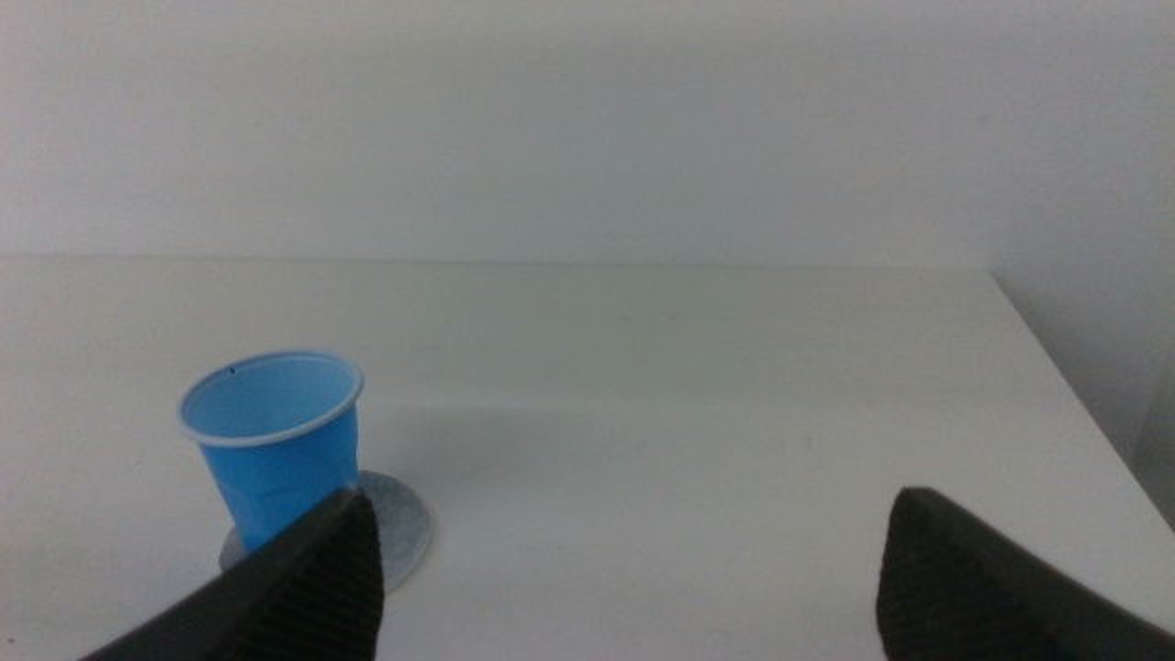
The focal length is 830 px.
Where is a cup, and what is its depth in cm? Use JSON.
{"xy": [267, 412], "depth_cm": 35.8}
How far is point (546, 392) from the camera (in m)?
0.49
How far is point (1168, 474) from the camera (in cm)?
63.3
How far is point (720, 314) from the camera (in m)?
0.57
